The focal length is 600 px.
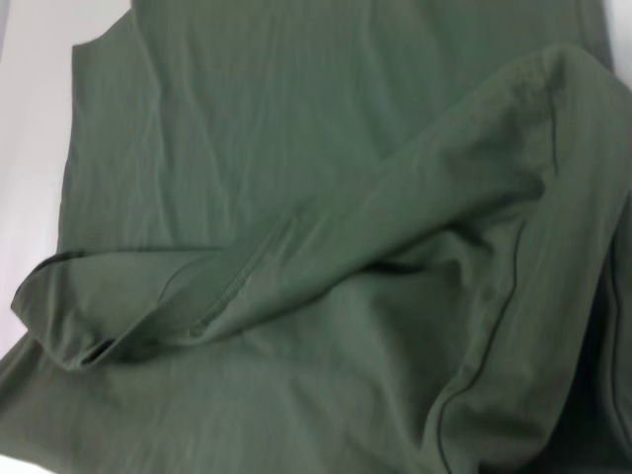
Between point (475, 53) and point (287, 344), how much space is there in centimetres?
18.0

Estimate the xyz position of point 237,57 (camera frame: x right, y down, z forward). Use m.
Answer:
(-0.059, -0.128, 0.424)

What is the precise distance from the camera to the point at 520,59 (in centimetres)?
26.7

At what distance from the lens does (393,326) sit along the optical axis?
0.279m

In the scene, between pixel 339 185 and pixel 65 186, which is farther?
pixel 65 186

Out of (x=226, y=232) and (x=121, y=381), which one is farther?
(x=121, y=381)

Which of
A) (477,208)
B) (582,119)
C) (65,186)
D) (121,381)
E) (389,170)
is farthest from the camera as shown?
(65,186)

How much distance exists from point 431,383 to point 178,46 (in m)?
0.353

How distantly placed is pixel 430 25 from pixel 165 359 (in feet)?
0.901

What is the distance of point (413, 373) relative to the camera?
0.266 m

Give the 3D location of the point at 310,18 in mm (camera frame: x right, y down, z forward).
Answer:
(-7, -138, 374)

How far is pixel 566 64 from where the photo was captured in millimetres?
251

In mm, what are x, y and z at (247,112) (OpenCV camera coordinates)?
(-50, -86, 405)

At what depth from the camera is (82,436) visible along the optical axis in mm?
460

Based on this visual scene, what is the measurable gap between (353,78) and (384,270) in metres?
0.112

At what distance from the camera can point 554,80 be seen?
25.4 cm

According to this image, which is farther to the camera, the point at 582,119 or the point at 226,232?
the point at 226,232

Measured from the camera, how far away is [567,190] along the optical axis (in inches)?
9.51

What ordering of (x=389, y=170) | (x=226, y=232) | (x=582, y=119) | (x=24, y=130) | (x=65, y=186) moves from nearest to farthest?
(x=582, y=119), (x=389, y=170), (x=226, y=232), (x=65, y=186), (x=24, y=130)

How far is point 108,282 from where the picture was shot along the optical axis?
485mm

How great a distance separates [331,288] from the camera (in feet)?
1.063

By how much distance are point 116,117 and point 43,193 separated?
0.155 metres

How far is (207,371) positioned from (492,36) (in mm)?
253
